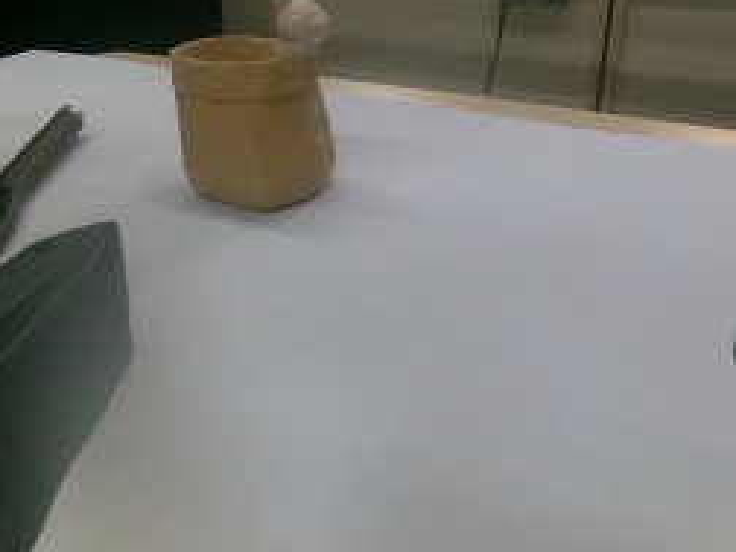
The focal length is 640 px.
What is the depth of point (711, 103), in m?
1.410
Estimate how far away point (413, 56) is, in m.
1.640
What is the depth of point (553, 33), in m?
1.475
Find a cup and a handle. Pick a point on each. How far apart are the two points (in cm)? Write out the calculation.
Cup: at (252, 106), depth: about 31.2 cm
Handle: at (45, 150), depth: about 37.9 cm
Difference across the image: about 13.8 cm
Depth difference = 37.9 - 31.2 = 6.7 cm
Straight-line distance = sqrt(difference across the image^2 + depth difference^2) = sqrt(13.8^2 + 6.7^2) = 15.3 cm
